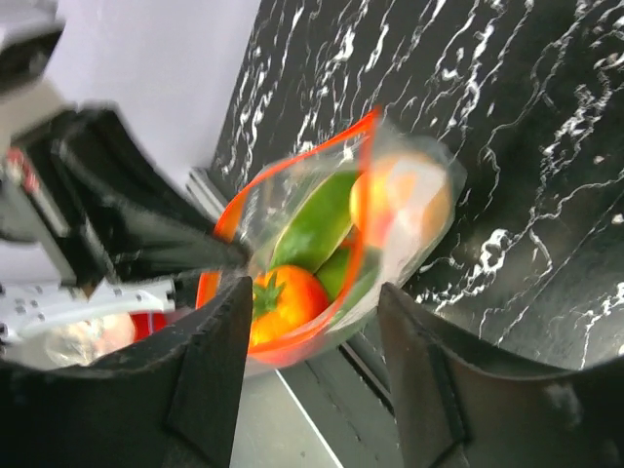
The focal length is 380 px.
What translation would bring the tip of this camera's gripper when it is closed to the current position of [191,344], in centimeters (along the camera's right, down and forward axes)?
(-2.6, 0.4, -6.4)

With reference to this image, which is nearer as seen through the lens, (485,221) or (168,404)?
(168,404)

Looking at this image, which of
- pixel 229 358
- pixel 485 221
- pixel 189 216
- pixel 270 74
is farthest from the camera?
pixel 270 74

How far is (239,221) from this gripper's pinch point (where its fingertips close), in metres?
0.101

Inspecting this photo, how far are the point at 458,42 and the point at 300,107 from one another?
0.791ft

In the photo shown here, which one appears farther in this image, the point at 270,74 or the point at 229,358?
the point at 270,74

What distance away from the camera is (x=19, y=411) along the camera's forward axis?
0.127ft

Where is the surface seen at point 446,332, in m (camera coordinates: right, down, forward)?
(0.031, 0.023, 0.092)

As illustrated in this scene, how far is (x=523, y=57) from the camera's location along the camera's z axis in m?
0.337

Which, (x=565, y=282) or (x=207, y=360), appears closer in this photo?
(x=207, y=360)

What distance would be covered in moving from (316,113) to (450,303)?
31.1 centimetres

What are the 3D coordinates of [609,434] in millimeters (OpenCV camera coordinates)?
(28, 19, 36)

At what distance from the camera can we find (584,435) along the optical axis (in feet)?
0.129

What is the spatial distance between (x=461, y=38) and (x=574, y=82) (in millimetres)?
119

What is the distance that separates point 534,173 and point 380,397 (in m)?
0.300

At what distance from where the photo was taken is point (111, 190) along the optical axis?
201 mm

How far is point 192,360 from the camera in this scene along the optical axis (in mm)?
80

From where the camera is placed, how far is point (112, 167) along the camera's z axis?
0.206 metres

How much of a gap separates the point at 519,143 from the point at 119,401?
0.372 m

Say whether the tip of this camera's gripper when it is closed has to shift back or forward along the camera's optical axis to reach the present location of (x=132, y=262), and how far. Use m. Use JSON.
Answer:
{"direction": "forward", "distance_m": 0.092}

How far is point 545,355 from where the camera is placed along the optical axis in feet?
1.069

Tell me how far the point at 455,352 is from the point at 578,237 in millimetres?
295

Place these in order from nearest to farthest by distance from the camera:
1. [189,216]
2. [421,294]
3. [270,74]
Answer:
[189,216]
[421,294]
[270,74]

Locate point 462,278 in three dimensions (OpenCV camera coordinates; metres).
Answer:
(0.146, 0.040, 0.379)

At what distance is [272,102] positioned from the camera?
0.605 metres

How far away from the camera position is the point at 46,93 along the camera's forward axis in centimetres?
21.3

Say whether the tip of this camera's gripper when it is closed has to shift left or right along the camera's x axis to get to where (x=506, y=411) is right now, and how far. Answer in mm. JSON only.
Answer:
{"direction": "right", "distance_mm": 27}
